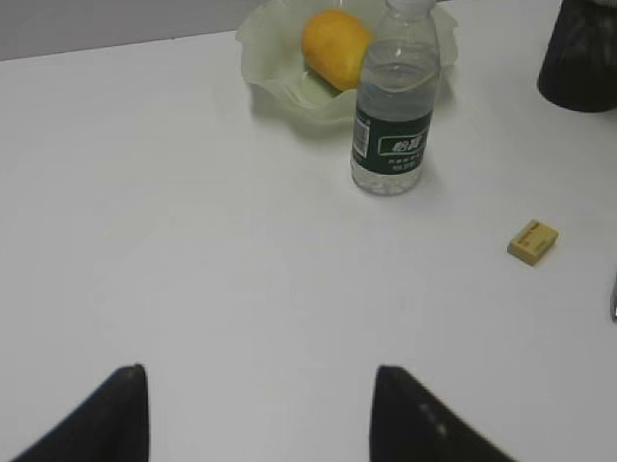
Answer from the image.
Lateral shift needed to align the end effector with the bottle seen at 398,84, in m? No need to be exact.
The arm's lateral step to align the jaws with the bottle seen at 398,84 is 0.10 m to the right.

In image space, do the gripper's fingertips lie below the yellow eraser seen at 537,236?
Yes.

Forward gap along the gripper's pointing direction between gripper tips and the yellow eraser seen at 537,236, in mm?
Along the tool axis, the yellow eraser seen at 537,236 sits beyond the tool tip by 308 mm.

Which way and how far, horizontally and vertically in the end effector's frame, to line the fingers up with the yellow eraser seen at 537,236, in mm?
Aligning the claw with the yellow eraser seen at 537,236 in the tool frame takes 210 mm to the right and 68 mm down.

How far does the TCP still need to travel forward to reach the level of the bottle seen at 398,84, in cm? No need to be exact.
To be level with the bottle seen at 398,84, the gripper must still advance 33 cm.

